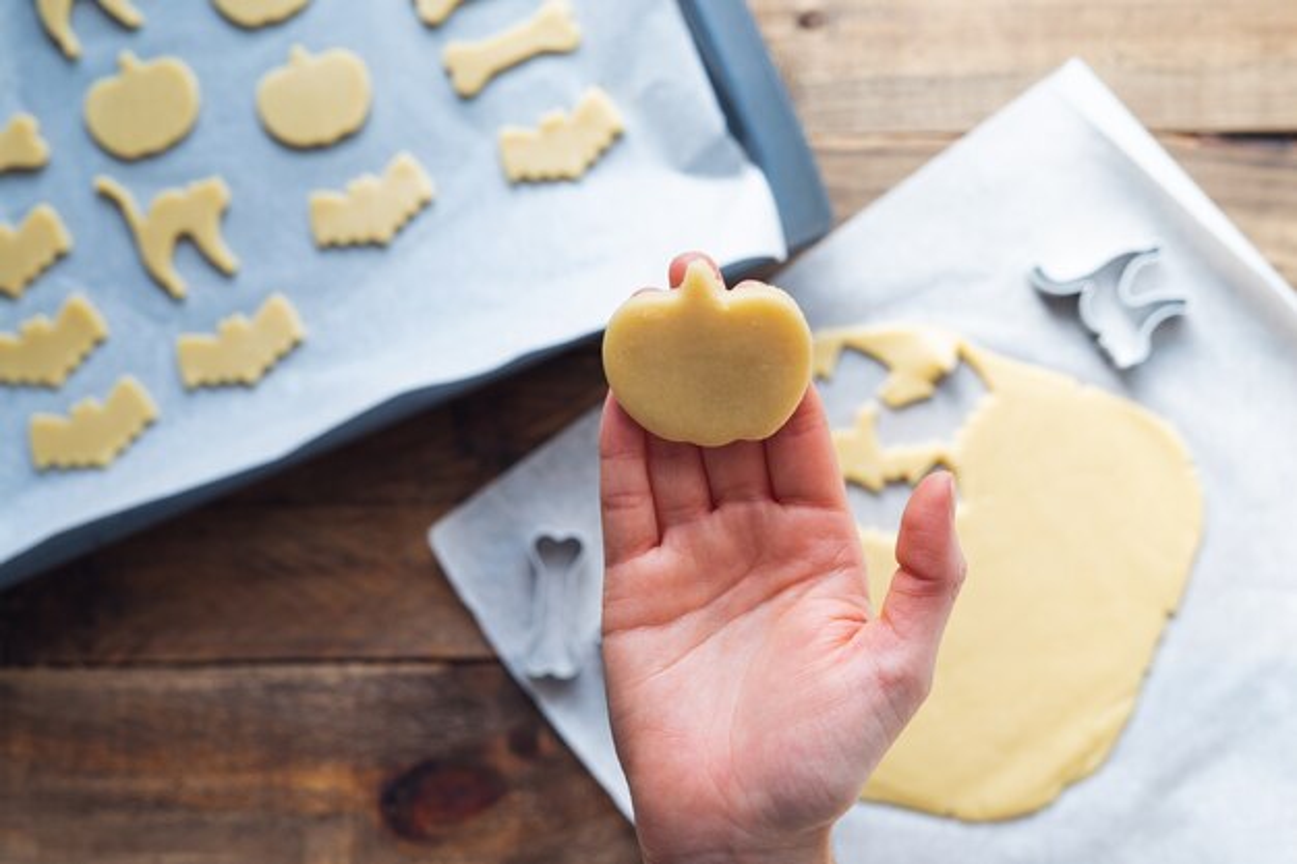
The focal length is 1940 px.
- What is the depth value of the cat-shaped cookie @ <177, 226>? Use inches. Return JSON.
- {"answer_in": 34.4}
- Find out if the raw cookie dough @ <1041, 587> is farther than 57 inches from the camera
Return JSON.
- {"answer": false}
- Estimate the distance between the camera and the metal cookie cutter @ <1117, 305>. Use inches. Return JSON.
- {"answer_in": 34.4}
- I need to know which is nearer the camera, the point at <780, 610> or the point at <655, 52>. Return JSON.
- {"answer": "point at <780, 610>"}
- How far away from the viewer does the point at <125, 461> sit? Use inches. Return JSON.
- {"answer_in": 34.2}
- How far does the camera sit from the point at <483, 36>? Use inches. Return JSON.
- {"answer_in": 34.6}
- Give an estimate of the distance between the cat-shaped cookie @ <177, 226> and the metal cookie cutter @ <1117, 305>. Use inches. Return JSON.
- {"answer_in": 16.7}
